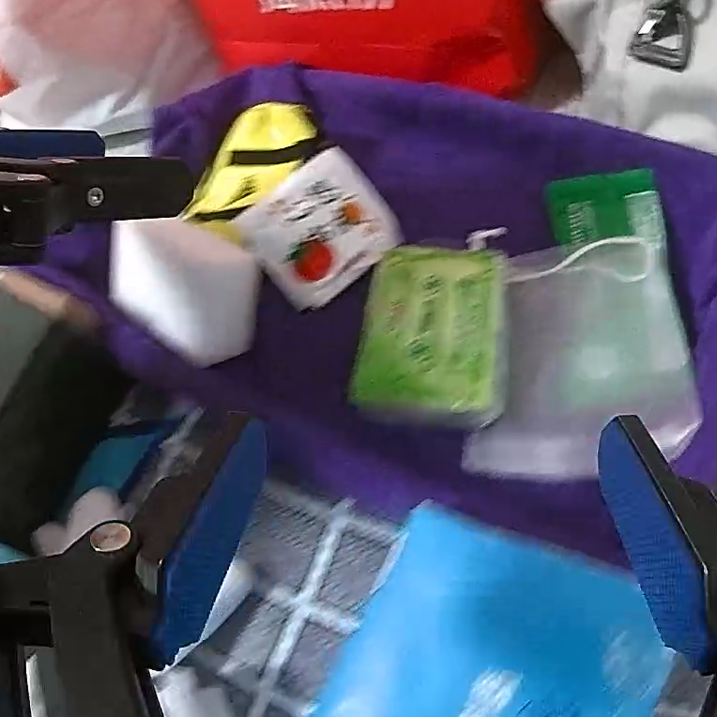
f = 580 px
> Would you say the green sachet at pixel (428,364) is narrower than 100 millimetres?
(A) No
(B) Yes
B
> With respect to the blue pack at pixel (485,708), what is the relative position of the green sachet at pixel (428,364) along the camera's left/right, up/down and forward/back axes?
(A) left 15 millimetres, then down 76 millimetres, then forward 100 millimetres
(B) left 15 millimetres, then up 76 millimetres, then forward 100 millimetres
B
